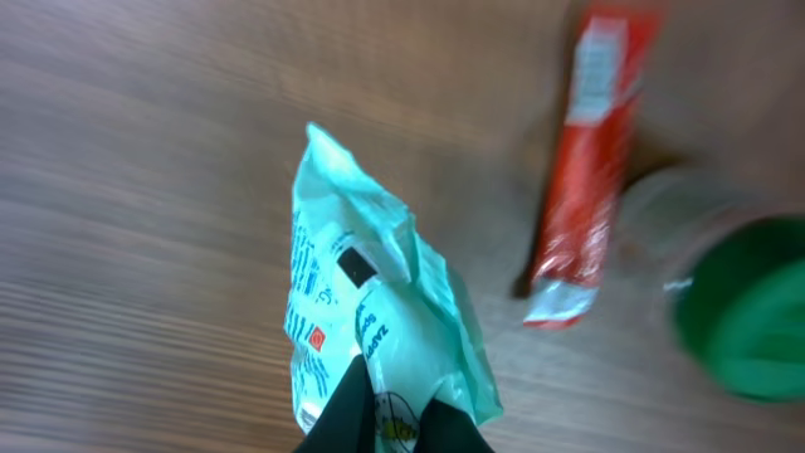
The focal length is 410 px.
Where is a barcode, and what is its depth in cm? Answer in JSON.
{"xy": [599, 50], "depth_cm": 17.6}
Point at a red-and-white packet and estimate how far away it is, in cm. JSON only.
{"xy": [619, 29], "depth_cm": 17.3}
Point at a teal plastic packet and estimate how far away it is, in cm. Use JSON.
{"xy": [379, 300], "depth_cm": 8.4}
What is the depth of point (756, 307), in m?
0.144
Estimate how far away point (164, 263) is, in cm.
20.8
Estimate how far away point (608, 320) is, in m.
0.244
